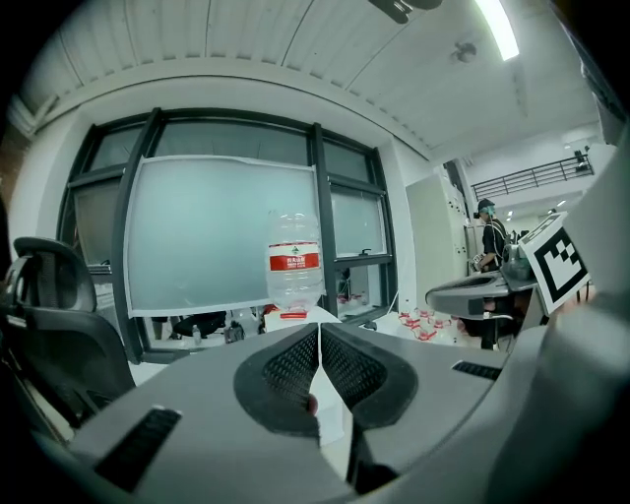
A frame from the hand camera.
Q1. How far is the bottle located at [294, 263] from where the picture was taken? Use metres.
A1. 0.533m.

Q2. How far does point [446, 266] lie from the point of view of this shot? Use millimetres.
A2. 1126mm.

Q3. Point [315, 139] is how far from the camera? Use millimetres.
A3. 1322mm.

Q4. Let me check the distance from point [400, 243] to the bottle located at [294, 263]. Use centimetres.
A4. 147.6cm.

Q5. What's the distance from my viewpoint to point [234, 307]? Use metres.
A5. 0.966m.

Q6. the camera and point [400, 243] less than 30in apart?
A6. Nope.

